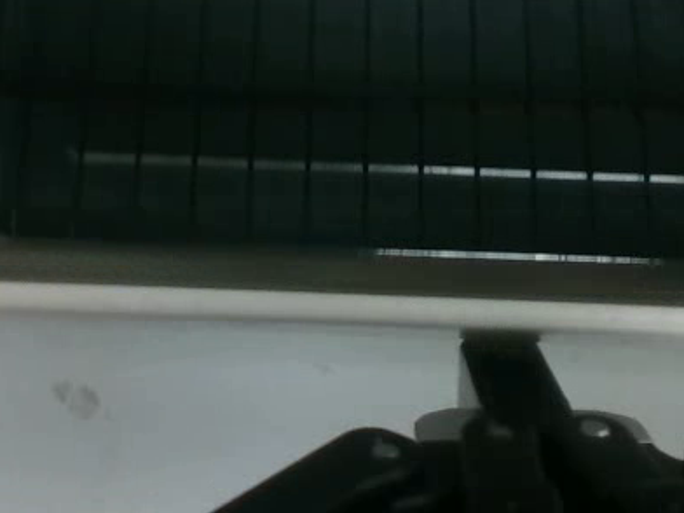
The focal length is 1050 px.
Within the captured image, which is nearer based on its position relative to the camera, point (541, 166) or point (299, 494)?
point (299, 494)

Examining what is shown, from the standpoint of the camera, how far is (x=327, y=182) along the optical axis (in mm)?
462

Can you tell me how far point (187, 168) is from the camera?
0.461 meters

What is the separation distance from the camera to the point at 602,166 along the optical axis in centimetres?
46.8

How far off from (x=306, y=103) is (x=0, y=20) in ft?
0.464

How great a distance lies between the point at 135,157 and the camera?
1.512 ft

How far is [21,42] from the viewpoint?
471mm

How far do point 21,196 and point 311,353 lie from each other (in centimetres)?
14.1

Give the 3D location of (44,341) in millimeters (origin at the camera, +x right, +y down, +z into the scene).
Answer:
(-125, 35, 445)

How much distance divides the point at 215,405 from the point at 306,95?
0.472 ft

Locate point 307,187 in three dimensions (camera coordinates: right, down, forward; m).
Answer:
(-0.015, -0.030, 0.461)

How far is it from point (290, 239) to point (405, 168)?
61 mm

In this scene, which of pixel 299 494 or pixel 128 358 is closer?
pixel 299 494

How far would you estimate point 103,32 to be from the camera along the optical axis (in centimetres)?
47.8

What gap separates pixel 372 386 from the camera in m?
0.444

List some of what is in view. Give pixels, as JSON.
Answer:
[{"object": "dark wire rack", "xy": [396, 166]}]

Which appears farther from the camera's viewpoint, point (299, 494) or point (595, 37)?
point (595, 37)

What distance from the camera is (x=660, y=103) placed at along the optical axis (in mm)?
477
